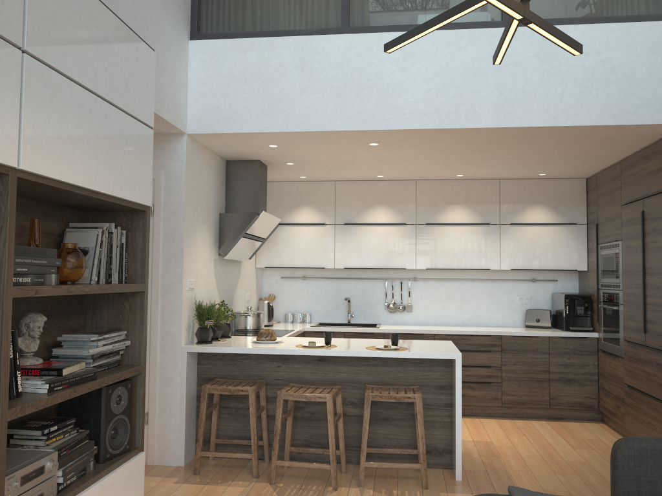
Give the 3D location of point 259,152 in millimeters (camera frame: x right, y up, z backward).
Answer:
(-601, 803, -4827)

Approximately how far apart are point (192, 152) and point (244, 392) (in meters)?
1.83

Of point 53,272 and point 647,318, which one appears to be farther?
point 647,318

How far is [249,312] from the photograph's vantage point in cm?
523

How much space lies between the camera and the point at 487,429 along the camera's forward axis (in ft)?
16.9

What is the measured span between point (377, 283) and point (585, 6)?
3.41m

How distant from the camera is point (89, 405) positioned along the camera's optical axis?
2.54 meters

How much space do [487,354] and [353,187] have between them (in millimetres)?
2195

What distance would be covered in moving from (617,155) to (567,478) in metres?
2.62

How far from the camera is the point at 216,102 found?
165 inches

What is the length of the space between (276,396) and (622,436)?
3082 millimetres

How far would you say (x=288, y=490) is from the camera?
11.9 ft

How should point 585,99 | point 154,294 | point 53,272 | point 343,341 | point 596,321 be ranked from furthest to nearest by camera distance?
point 596,321 > point 343,341 > point 154,294 > point 585,99 > point 53,272

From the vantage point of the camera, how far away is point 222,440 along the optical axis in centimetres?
422

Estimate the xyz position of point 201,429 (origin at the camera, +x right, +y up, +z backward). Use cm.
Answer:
(-89, -124, -392)

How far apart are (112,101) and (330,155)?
265 cm

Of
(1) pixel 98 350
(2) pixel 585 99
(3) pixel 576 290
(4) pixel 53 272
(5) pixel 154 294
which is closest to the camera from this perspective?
(4) pixel 53 272

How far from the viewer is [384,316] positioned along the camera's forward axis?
20.8 ft

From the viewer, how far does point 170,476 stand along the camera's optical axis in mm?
3865

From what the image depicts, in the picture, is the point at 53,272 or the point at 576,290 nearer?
the point at 53,272

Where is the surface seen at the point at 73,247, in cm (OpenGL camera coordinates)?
(-107, 0, -238)

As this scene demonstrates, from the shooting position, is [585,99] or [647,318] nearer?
[585,99]

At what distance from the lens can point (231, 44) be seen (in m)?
4.21
